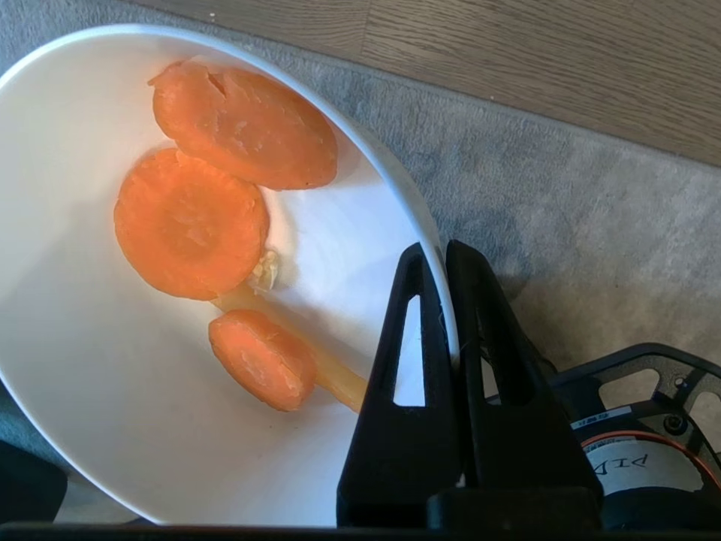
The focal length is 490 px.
1. Can you tell if the spot at (719, 187) is more than 50 in away from the camera?
no
2. Which is farther from the spot the photo was taken from, the spot at (499, 249) or the spot at (602, 118)? Use a full sentence.
Comparing how far the spot at (499, 249) and the spot at (602, 118) are from the camera, the farther is the spot at (499, 249).
3. whats closer to the camera the spot at (43, 497) or the spot at (491, 222)
Use a full sentence.
Of the spot at (43, 497) and the spot at (491, 222), nearest the camera position is the spot at (491, 222).
